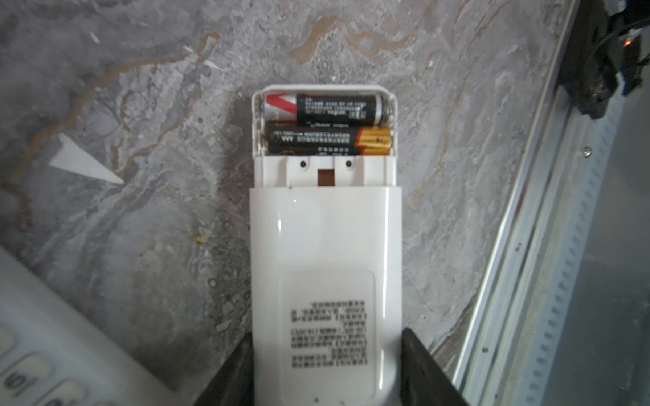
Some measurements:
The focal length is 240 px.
[INFO] nearest to cam (point (365, 33)|point (257, 331)): Point (257, 331).
[INFO] the remote control at (326, 244) depth (from camera): 8.2 centimeters.
[INFO] point (154, 327) observed depth: 9.2 centimeters.
